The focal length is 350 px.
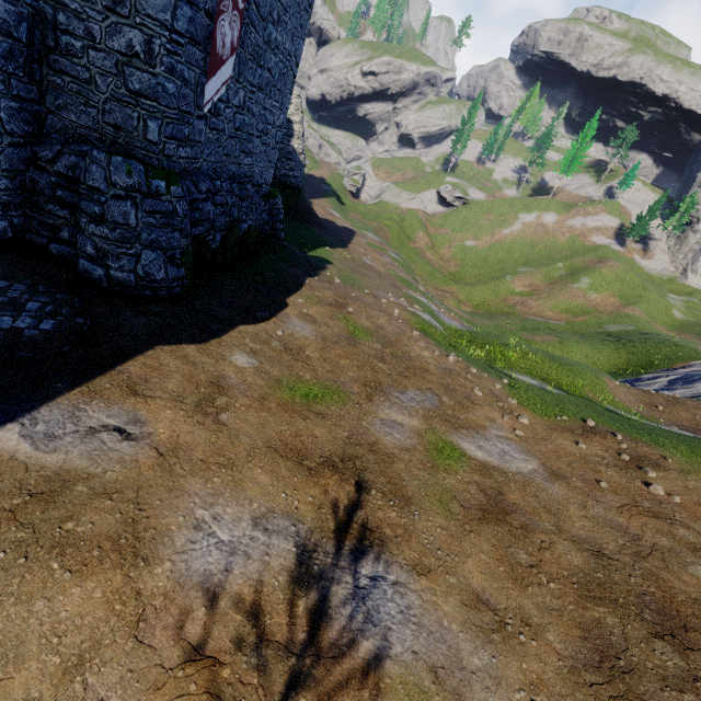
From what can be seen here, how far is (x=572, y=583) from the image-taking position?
553 cm

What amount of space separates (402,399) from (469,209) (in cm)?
7237

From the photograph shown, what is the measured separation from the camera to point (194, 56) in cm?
829

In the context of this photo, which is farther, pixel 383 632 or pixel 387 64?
pixel 387 64

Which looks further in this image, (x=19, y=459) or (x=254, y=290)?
(x=254, y=290)

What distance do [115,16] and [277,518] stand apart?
1027cm

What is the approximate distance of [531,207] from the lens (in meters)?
70.6

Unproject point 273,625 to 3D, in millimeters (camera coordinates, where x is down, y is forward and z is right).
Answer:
(3098, 3941, -868)

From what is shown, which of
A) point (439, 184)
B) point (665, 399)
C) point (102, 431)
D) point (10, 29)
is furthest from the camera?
point (439, 184)

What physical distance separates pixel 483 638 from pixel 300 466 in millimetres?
3423

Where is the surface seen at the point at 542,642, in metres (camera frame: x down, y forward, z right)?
(3.91, 4.69, 2.57)

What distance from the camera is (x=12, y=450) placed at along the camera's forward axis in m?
4.35

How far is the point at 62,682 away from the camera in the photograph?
306 centimetres

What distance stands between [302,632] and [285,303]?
8.71 m

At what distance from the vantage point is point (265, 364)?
8.02 metres

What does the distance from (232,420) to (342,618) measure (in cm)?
342

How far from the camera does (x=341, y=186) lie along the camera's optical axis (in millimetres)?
71562

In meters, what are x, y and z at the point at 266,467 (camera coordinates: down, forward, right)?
(1.87, 5.62, -1.34)

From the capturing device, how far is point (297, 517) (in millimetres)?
5109

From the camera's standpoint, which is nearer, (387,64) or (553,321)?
(553,321)

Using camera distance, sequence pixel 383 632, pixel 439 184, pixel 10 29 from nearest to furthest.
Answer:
pixel 383 632, pixel 10 29, pixel 439 184

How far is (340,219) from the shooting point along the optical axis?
45031 millimetres

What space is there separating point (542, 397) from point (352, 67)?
9445cm
